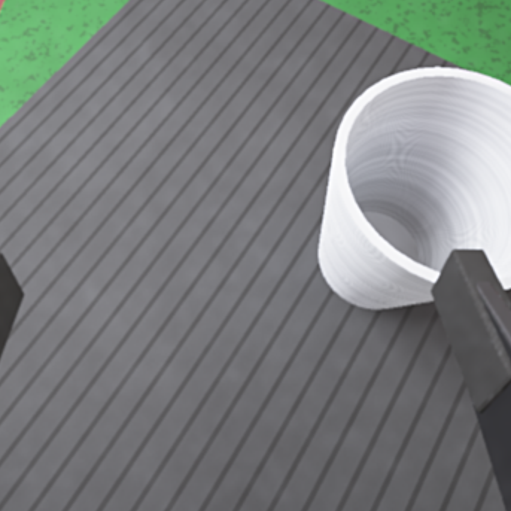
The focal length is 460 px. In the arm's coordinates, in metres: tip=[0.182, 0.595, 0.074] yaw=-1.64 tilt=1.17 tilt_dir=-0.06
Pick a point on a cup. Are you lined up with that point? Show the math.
Cup: pixel (446, 186)
Spot straight below the gripper: (234, 326)
Offset right in the picture ~ 0.092 m
Offset up in the picture ~ 0.051 m
Picture right, in the arm's axes = (cos(yaw), sin(yaw)) = (cos(-1.64), sin(-1.64)) = (-0.069, -0.998)
Picture up, in the arm's axes = (-sin(yaw), cos(yaw)) = (0.998, -0.069)
Move = offset right * picture right + offset up * picture up = 0.092 * (-0.069, -0.998) + 0.051 * (0.998, -0.069) = (0.045, -0.095) m
New position = tip + move = (0.182, 0.595) + (0.045, -0.095) = (0.227, 0.500) m
Length of the move = sqrt(0.045**2 + (-0.095)**2) = 0.105 m
Lined up (within 0.02 m)? 0.105 >= 0.02, so no
